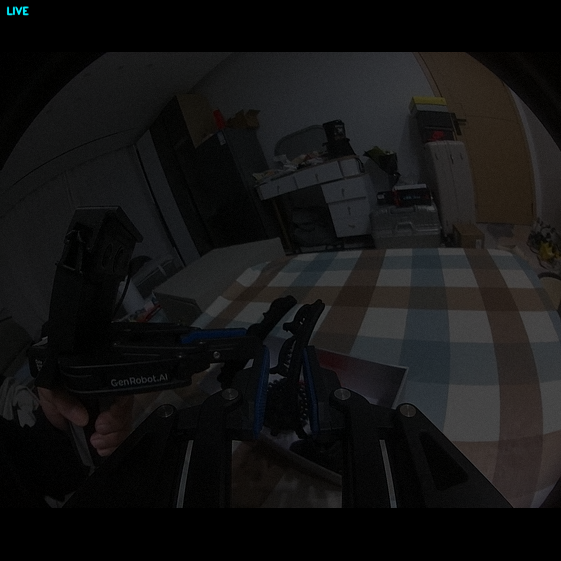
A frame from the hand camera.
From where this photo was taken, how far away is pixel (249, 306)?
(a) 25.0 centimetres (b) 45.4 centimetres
b

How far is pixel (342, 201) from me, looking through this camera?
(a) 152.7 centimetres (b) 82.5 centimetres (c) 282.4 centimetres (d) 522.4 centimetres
a

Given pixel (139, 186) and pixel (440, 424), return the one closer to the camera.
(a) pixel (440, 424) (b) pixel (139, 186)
a

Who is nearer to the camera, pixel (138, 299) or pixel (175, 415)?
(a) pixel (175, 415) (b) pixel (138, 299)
a

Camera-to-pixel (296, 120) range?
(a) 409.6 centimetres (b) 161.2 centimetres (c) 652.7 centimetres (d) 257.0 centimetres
b

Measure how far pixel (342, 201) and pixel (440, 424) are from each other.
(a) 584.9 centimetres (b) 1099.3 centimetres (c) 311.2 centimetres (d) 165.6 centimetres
d

